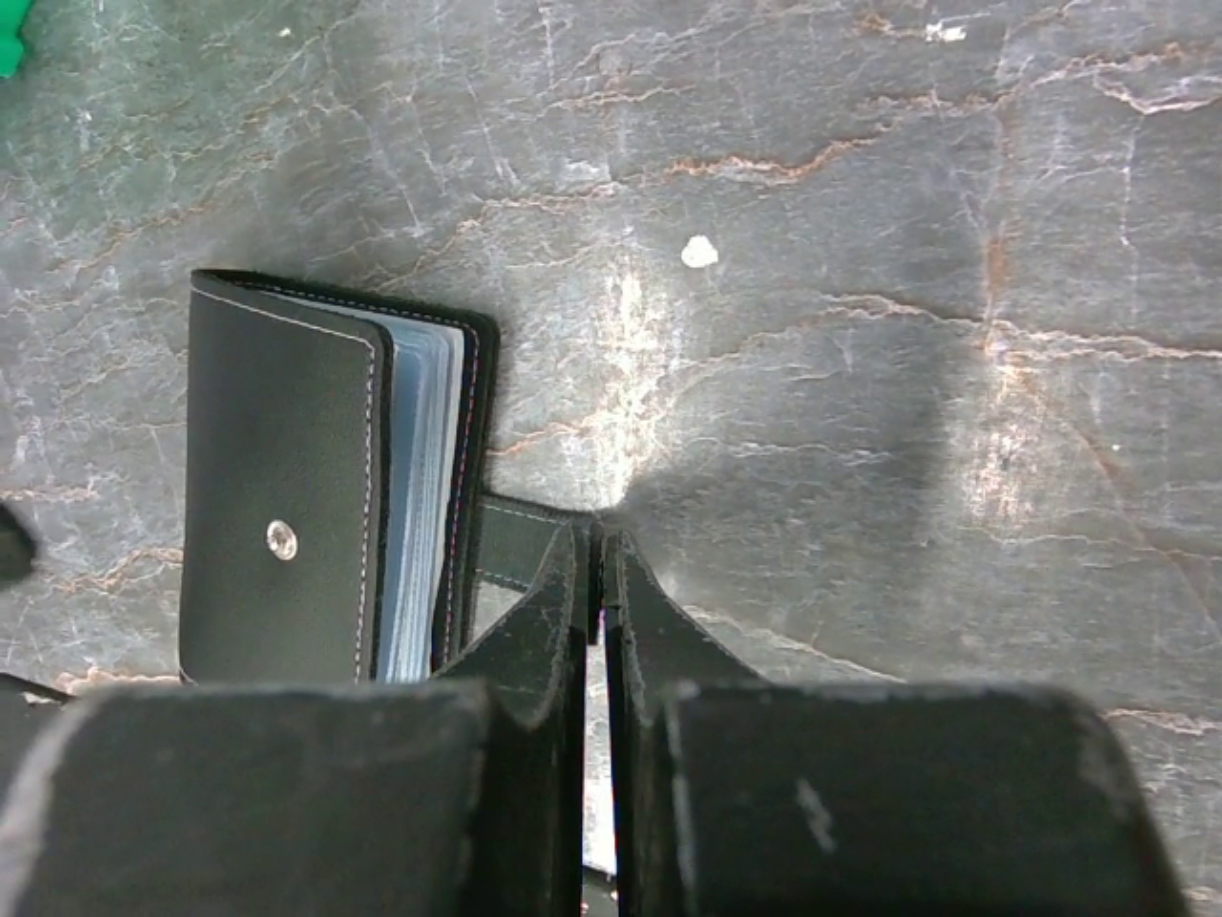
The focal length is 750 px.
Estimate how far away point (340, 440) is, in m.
0.157
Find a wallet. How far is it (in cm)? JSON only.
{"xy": [340, 405], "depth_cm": 15.5}
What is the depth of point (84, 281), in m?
0.212
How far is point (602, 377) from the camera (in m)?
0.162
